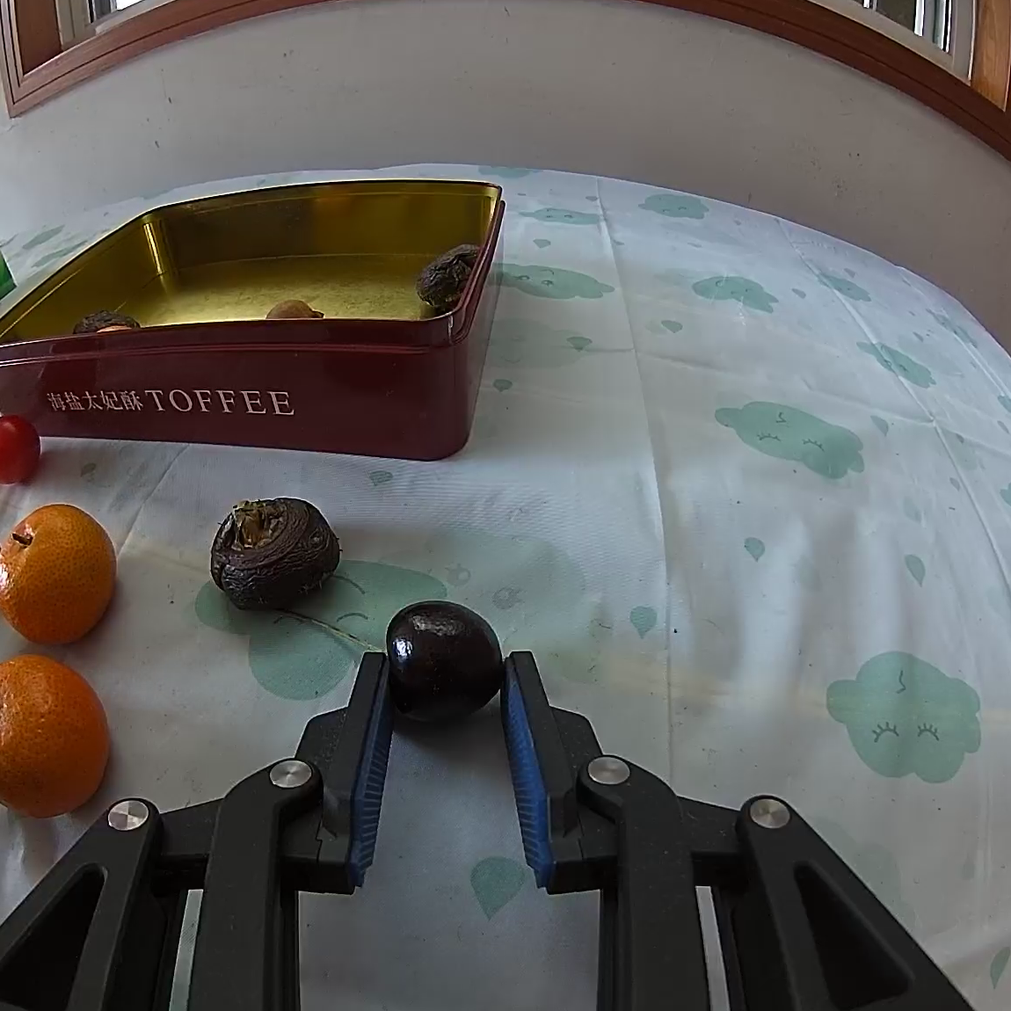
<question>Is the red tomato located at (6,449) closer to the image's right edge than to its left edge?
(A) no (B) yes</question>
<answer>A</answer>
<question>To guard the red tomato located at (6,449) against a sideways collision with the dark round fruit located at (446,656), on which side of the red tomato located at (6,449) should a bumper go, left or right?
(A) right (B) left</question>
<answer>A</answer>
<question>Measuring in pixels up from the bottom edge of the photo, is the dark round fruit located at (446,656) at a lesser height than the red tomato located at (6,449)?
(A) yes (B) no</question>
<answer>A</answer>
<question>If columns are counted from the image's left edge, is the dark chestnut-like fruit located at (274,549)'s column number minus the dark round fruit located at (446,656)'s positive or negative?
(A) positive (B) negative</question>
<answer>B</answer>
